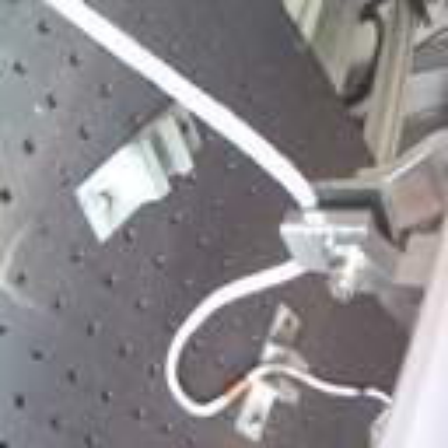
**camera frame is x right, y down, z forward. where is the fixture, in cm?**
(-4.9, -2.7, 21.5)

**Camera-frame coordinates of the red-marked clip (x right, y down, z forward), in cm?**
(4.1, 9.3, 29.9)

